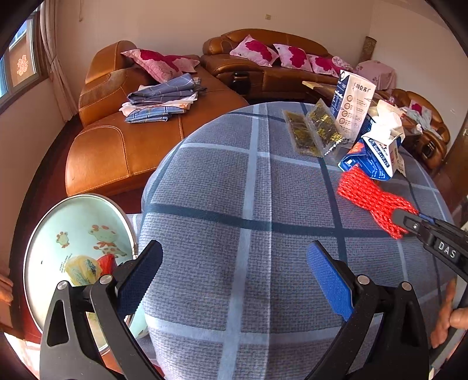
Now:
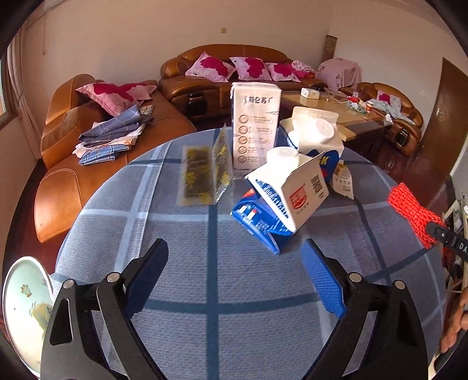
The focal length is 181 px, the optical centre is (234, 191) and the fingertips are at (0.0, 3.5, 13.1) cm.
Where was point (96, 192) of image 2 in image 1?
[198, 130]
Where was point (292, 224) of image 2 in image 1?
[391, 171]
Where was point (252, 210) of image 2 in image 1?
[356, 163]
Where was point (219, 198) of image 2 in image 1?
[328, 152]
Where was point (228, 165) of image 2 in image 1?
[337, 128]
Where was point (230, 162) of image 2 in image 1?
[337, 127]
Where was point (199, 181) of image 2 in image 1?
[306, 138]
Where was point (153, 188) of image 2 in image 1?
[267, 135]
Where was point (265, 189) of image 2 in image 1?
[374, 146]
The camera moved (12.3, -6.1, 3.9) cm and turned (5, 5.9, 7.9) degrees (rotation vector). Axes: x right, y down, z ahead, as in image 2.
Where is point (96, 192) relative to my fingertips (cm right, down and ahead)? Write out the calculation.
Match in image 1: (198, 130)
Lens distortion: too large to triangulate
Estimated depth ~ 22.1 cm
Right of the camera ~ -21.4 cm
Down from the camera ~ 0.1 cm
From the fingertips = (right, down, depth) - fingertips = (-21.4, 0.1, 22.1) - (0.0, 3.5, 13.1) = (-21.4, -3.4, 9.0) cm
Would closing now pinch that exact spot? no
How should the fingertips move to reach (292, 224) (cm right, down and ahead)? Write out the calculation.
Match in image 1: (391, 171)
Lens distortion: too large to triangulate
Estimated depth ~ 14.0 cm
Right of the camera ~ 4.7 cm
Down from the camera ~ 2.7 cm
From the fingertips = (right, down, depth) - fingertips = (4.7, 2.7, 14.0) - (0.0, 3.5, 13.1) = (4.7, -0.8, 0.9) cm
Would closing now pinch that exact spot? maybe
